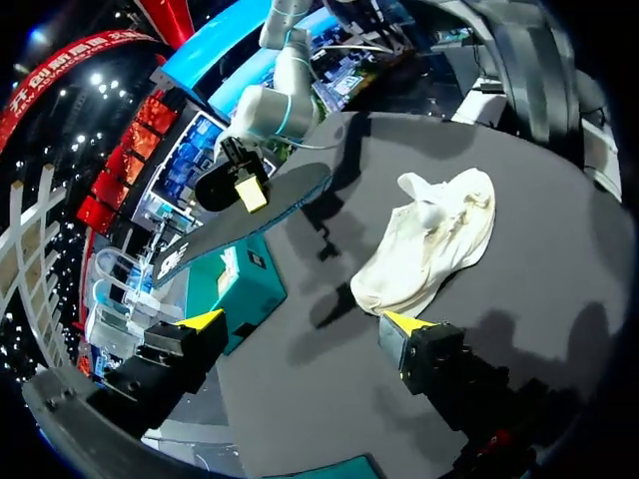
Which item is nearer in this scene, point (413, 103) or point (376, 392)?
point (376, 392)

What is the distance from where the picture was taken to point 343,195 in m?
0.539

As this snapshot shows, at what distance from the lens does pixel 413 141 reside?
0.451 meters

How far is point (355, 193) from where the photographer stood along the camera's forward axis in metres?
0.511

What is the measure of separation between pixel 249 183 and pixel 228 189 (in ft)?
0.291

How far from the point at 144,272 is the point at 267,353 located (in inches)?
236.51

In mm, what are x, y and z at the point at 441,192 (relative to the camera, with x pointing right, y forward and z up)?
(169, 236, 62)

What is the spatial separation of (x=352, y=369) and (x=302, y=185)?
297 millimetres

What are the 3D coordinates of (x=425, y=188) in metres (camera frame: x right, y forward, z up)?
(0.122, 0.202, 0.055)

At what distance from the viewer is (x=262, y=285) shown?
0.454m

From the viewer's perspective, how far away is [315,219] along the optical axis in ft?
1.884

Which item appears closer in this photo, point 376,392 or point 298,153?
point 376,392

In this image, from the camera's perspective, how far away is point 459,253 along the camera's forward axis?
0.232m

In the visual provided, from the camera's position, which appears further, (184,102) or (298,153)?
(184,102)

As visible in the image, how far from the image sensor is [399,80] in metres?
2.052

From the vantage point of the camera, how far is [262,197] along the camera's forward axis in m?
0.211

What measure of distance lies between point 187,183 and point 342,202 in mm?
5795

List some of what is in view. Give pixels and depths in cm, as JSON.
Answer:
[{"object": "insole", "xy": [248, 218], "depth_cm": 20.5}]
